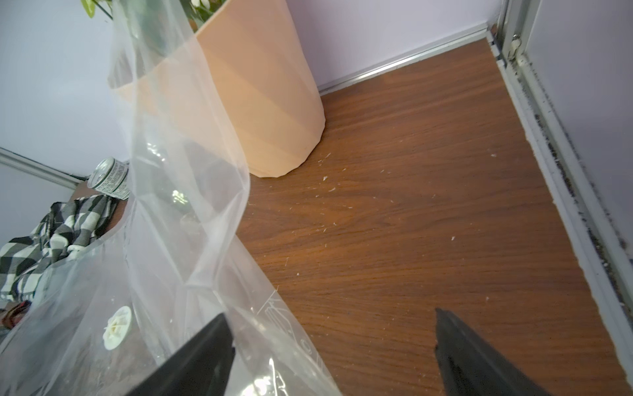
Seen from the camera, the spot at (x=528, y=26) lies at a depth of 0.29 meters.
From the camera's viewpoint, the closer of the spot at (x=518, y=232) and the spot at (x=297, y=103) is the spot at (x=518, y=232).
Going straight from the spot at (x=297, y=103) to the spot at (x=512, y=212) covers 0.26 meters.
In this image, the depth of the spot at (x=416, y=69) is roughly 0.35 meters.
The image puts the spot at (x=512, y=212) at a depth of 0.21 meters.
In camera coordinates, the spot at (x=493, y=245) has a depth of 0.20 meters.
